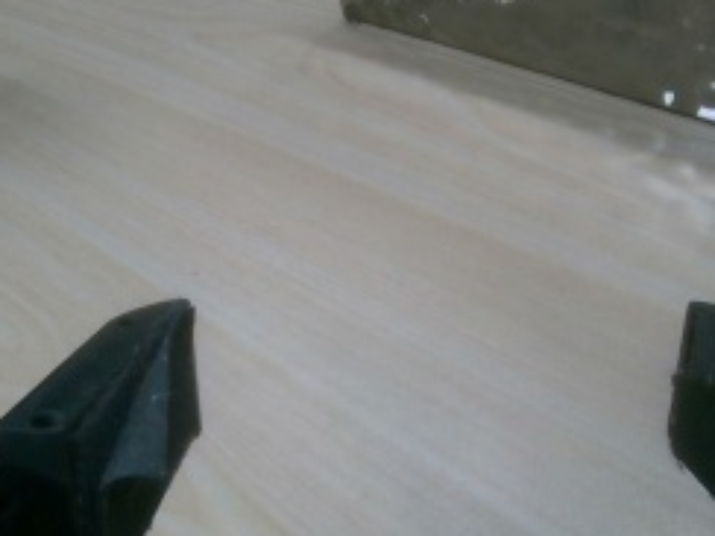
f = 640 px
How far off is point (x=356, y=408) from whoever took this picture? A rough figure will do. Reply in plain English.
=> I'd estimate 0.19 meters.
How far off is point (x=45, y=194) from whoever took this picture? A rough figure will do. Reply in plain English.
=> I'd estimate 0.28 meters.
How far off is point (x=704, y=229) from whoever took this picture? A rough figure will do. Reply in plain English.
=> I'd estimate 0.21 meters.
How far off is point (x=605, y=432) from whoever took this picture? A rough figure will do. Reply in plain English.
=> I'd estimate 0.17 meters.
